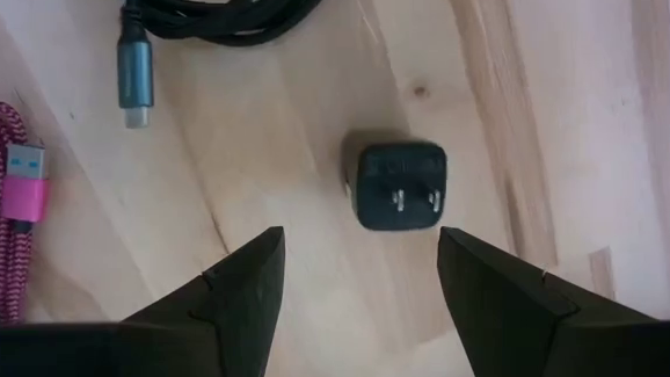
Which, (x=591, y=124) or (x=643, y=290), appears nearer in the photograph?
(x=591, y=124)

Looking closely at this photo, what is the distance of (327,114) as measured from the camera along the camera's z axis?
0.16 meters

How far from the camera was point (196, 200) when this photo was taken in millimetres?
159

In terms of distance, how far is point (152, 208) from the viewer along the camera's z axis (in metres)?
0.16

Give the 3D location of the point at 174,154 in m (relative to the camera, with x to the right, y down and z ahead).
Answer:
(-0.065, -0.014, 0.153)

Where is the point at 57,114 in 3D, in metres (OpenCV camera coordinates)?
(-0.106, -0.028, 0.141)

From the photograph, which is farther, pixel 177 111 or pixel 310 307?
pixel 310 307

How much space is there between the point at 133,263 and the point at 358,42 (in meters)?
0.13

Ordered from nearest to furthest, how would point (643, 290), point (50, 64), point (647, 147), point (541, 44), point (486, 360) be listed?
point (486, 360)
point (50, 64)
point (541, 44)
point (647, 147)
point (643, 290)

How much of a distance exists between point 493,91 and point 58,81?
17.6cm

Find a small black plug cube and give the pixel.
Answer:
[399, 187]

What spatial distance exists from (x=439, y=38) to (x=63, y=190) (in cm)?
16.6

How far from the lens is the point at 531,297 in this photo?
67mm

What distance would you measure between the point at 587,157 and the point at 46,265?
0.824 feet

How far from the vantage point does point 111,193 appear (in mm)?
153

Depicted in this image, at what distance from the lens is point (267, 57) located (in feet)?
0.48

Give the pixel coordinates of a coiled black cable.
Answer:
(220,9)

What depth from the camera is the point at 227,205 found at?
16.2 cm

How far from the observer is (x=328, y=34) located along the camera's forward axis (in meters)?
0.15
